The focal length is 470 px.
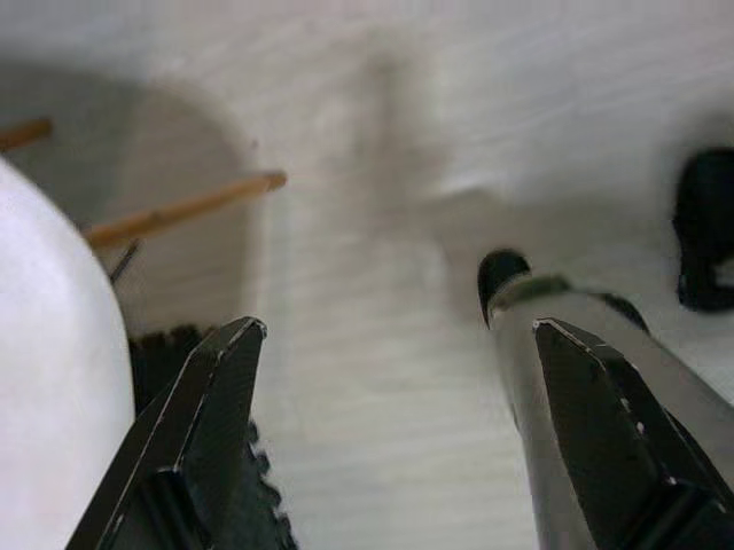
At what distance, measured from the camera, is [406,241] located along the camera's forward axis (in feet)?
2.054

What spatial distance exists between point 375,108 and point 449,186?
13.4 centimetres

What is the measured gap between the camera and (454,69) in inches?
21.61

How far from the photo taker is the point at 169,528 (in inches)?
2.75

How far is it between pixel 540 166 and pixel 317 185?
283mm

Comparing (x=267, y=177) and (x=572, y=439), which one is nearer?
(x=572, y=439)

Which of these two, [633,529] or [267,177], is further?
[267,177]

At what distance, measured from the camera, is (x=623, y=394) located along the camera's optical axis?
78 millimetres

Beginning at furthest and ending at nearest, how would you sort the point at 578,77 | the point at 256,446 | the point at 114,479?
the point at 256,446
the point at 578,77
the point at 114,479

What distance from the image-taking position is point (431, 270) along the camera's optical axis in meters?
0.630

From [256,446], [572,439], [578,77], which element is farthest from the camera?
[256,446]

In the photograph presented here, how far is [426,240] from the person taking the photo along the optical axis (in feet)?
2.038

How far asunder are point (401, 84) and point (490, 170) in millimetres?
152

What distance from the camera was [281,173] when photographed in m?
0.618

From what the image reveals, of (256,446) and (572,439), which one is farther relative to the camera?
(256,446)

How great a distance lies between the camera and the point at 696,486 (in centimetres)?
6.4

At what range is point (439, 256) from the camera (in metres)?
0.624

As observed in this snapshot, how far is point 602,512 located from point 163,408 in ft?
0.248

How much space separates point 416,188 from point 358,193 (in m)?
0.076

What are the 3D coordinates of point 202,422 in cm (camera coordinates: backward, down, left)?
(-7.3, 2.3, 2.7)

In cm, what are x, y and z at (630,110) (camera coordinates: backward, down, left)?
(-54.3, -19.2, -30.3)

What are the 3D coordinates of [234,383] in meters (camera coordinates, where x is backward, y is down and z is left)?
(-0.088, 0.021, 0.026)

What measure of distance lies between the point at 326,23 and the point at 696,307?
57.3 cm
